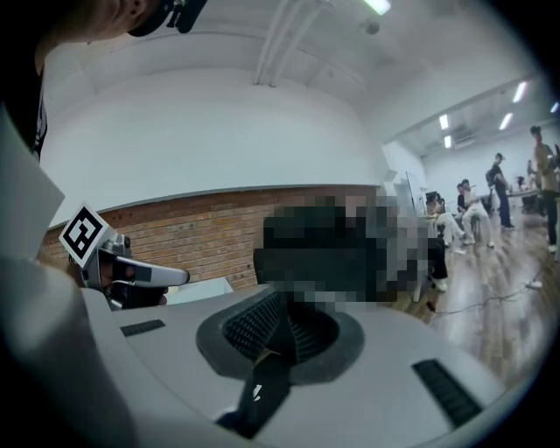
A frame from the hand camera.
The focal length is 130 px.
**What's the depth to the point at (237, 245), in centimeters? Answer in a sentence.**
The point at (237, 245) sits 101.8 centimeters from the camera.

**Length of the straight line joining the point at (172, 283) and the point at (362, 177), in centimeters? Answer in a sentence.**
The actual distance between the point at (172, 283) and the point at (362, 177) is close to 197.3 centimeters.

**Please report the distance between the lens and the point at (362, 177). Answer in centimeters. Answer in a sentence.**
Relative to the camera, the point at (362, 177) sits at a depth of 153.3 centimeters.

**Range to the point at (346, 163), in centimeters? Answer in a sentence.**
Relative to the camera, the point at (346, 163) sits at a depth of 143.7 centimeters.

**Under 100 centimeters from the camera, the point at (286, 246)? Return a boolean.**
true

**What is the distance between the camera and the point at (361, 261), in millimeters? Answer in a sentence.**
The estimated depth of the point at (361, 261) from the camera is 371 millimeters.

